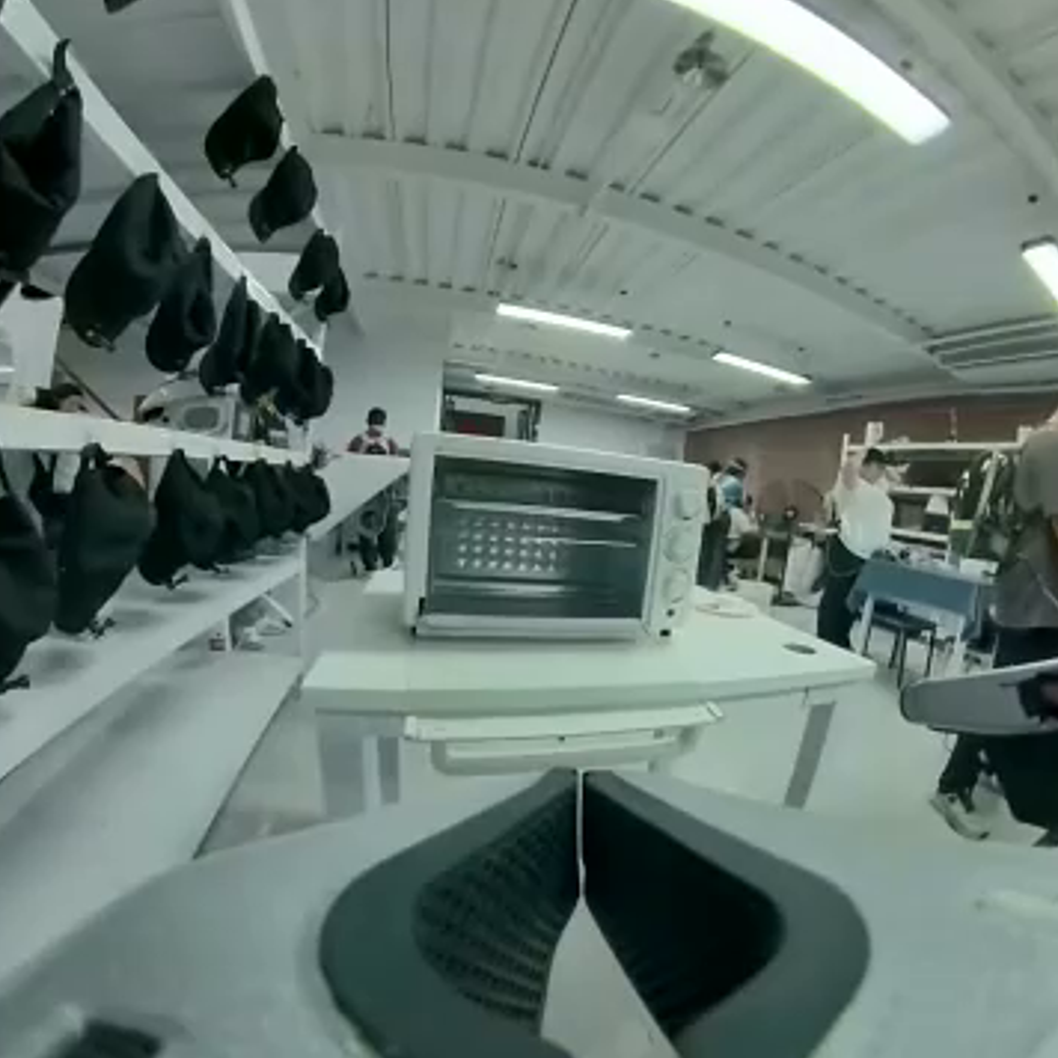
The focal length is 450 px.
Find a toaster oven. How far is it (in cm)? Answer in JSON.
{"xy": [548, 539], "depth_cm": 62.7}
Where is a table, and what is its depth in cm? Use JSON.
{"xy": [607, 679], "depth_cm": 50.6}
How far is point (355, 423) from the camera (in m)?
4.207
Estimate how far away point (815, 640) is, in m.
0.752
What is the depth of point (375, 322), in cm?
400.0
